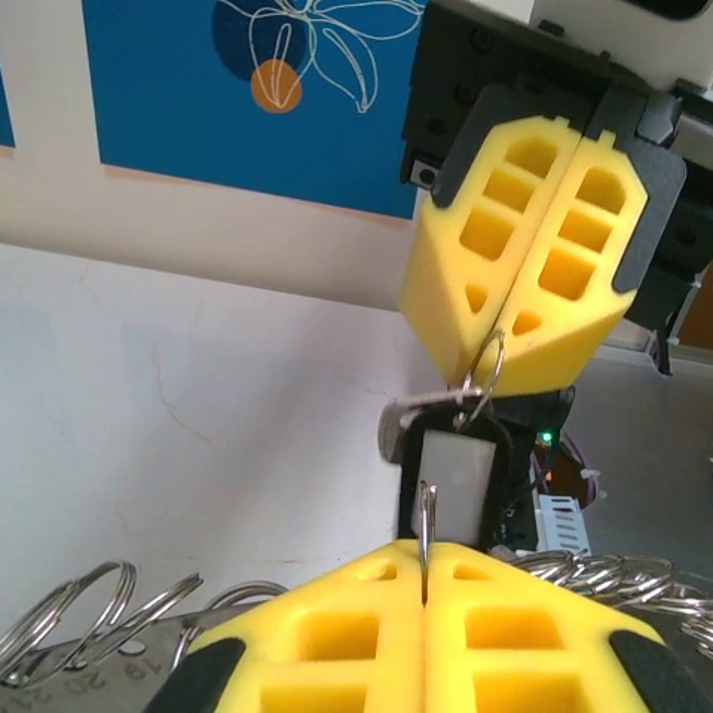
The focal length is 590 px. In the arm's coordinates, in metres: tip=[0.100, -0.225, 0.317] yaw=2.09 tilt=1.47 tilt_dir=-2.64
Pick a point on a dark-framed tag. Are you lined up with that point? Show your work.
Dark-framed tag: pixel (456, 473)
Where the gripper would land if lowered vertically: below the picture
Offset right in the picture ≈ 0.005 m
Offset up in the picture ≈ 0.026 m
Picture right, in the arm's axes = (cos(yaw), sin(yaw)) = (cos(2.09), sin(2.09)) = (-0.496, 0.868)
Picture up, in the arm's axes = (-sin(yaw), cos(yaw)) = (-0.868, -0.496)
Move = offset right · picture right + offset up · picture up = 0.005 · (-0.496, 0.868) + 0.026 · (-0.868, -0.496) = (-0.025, -0.009) m
New position = tip + move = (0.100, -0.225) + (-0.025, -0.009) = (0.075, -0.234) m
Distance to move = √((-0.025)² + (-0.009)²) = 0.027 m
Lined up (within 0.02 m)? 0.027 ≥ 0.02, so no
